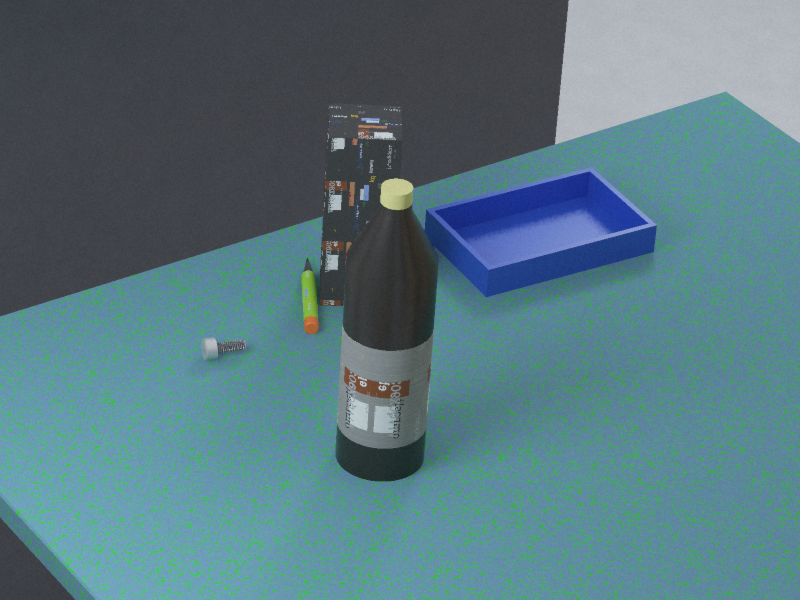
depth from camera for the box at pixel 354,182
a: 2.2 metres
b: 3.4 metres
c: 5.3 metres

b

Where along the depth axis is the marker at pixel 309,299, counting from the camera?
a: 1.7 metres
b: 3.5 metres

b

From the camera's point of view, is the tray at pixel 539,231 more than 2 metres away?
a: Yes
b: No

a

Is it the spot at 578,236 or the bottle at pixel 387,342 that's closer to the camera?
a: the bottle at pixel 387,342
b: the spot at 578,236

a

